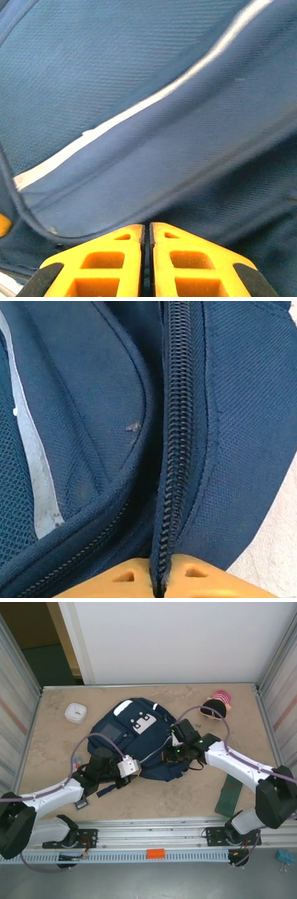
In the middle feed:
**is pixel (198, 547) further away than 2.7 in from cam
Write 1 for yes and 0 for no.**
1

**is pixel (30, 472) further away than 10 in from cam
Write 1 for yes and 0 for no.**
0

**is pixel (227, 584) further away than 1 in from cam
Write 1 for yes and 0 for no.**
1

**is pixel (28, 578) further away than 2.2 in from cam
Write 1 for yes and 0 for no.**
1

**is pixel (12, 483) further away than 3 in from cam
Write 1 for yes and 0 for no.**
1

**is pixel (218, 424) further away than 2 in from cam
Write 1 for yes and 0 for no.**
1

